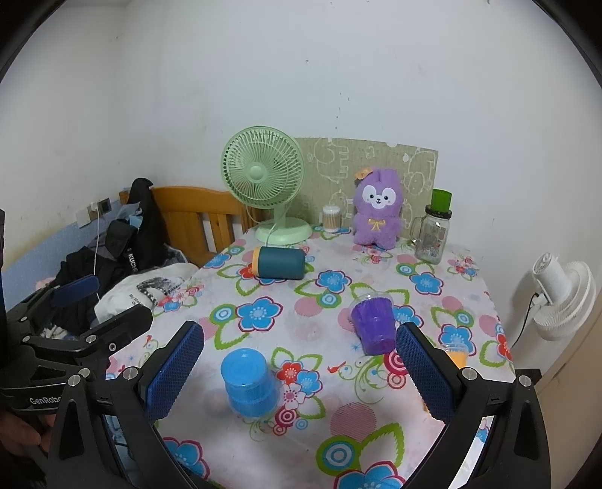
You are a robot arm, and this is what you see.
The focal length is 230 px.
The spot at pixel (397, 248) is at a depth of 24.2 inches.
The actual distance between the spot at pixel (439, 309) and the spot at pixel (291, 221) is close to 20.2 inches.
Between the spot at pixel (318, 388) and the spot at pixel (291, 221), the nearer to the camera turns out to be the spot at pixel (318, 388).
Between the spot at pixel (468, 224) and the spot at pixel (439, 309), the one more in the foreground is the spot at pixel (439, 309).
